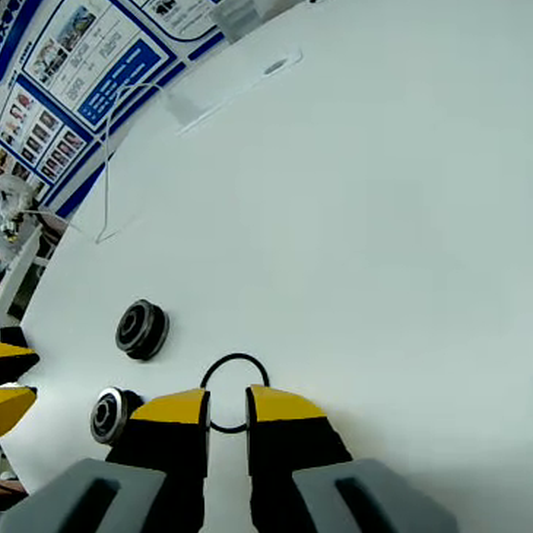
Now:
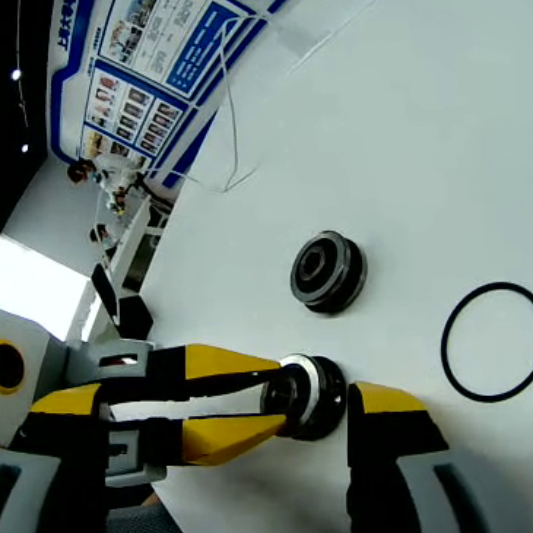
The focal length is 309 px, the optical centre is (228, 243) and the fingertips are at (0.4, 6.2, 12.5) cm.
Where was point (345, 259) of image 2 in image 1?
[148, 322]
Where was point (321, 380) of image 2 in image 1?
[123, 409]
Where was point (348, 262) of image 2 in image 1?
[150, 324]
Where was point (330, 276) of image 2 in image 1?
[137, 334]
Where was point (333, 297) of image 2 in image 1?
[139, 348]
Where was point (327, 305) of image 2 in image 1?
[137, 354]
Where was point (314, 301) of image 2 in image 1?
[127, 350]
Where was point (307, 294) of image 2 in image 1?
[123, 344]
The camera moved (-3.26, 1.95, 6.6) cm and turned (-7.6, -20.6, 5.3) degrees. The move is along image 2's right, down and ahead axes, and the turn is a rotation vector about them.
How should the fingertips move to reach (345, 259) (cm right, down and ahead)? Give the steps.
Same point in image 1: (148, 322)
Lens distortion: too large to triangulate
Estimated depth ≈ 14.1 cm
Right of the camera ≈ 5.6 cm
Down from the camera ≈ 0.7 cm
From the fingertips = (right, down, depth) − fingertips = (5.6, 0.7, 14.1) − (0.4, 6.2, 12.5) = (5.2, -5.5, 1.6) cm
Would closing now pinch that exact spot? no
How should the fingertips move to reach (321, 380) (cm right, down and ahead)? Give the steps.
Same point in image 1: (123, 409)
Lens distortion: too large to triangulate
Estimated depth ≈ 12.0 cm
Right of the camera ≈ 4.0 cm
Down from the camera ≈ 5.9 cm
From the fingertips = (right, down, depth) − fingertips = (4.0, 5.9, 12.0) − (0.4, 6.2, 12.5) = (3.6, -0.3, -0.5) cm
Would closing now pinch that exact spot? maybe
